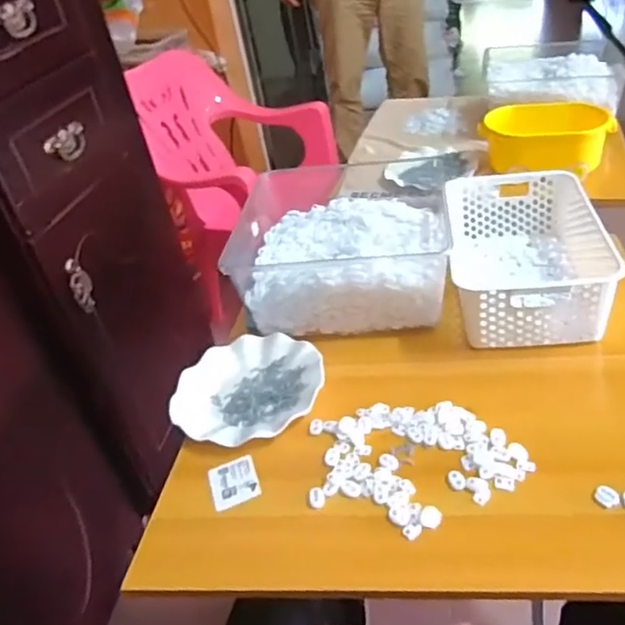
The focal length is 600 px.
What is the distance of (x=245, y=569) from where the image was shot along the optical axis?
602 mm

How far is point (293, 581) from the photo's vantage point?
0.59m

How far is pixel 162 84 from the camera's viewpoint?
5.355 feet

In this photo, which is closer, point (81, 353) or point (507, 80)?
point (81, 353)

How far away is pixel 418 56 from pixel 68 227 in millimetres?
1468

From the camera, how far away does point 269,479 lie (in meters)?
0.68

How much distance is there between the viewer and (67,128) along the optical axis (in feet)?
3.01

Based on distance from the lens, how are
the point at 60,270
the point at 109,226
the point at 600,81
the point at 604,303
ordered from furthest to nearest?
the point at 600,81
the point at 109,226
the point at 60,270
the point at 604,303

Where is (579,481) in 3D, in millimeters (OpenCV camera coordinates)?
(275, 174, 599)

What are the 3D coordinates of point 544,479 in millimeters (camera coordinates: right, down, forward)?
(241, 172, 606)

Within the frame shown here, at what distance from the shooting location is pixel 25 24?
0.83m

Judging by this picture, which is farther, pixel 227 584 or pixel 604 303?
pixel 604 303

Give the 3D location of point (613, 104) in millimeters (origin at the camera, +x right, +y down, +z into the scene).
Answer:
(630, -435, 1165)

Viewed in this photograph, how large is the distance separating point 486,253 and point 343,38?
4.231 ft

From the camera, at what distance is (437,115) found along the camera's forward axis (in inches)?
56.01

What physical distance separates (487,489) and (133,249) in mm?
738

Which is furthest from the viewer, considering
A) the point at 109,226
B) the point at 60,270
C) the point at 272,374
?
the point at 109,226

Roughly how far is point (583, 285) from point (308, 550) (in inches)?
16.55

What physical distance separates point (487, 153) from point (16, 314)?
0.87 m

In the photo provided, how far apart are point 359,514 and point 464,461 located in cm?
12.5

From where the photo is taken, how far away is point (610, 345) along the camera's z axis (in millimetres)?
800

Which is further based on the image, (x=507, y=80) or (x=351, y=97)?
(x=351, y=97)

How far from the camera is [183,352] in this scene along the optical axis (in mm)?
1205
